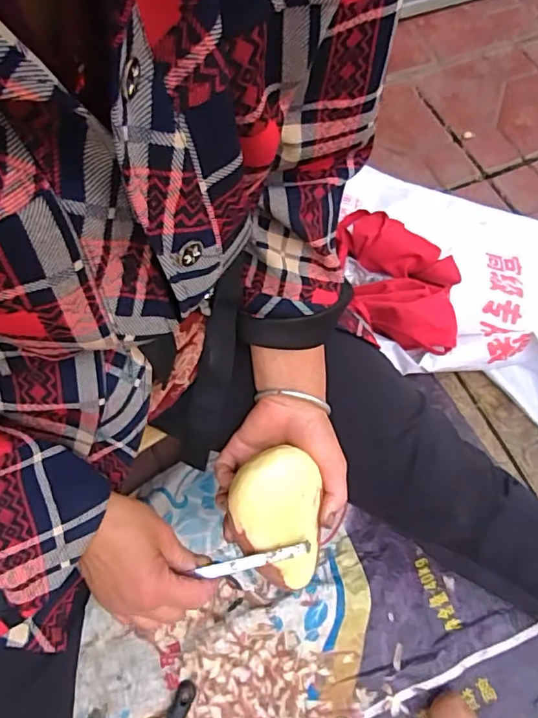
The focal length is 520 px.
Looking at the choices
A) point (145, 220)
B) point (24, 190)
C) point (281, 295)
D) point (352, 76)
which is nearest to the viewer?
point (24, 190)

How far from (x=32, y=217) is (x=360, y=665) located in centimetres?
72.5

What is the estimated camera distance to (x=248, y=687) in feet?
2.203

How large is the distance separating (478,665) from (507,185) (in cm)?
84.3

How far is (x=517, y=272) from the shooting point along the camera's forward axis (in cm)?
94.9

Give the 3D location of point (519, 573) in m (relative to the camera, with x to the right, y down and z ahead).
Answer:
(0.297, 0.257, 0.670)

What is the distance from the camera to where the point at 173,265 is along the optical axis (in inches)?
10.03

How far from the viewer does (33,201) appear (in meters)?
0.196

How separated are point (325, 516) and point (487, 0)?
1348 millimetres

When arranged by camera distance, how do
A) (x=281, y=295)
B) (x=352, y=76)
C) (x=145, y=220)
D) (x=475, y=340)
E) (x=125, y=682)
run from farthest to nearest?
1. (x=475, y=340)
2. (x=125, y=682)
3. (x=281, y=295)
4. (x=352, y=76)
5. (x=145, y=220)

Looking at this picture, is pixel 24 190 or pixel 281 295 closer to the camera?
pixel 24 190

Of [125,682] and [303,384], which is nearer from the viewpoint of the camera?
[303,384]

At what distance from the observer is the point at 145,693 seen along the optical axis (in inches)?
25.56

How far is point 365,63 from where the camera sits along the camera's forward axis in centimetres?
32.3

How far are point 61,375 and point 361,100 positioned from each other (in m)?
0.274

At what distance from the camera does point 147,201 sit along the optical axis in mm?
222

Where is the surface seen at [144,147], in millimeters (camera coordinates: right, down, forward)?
(-52, -87, 207)

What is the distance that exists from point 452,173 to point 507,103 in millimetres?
242

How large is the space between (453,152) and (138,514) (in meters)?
0.991

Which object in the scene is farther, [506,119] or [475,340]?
[506,119]

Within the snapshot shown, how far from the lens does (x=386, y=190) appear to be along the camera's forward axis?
0.944 meters

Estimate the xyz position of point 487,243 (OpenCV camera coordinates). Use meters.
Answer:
(0.391, -0.212, 0.982)

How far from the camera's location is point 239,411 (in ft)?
1.643
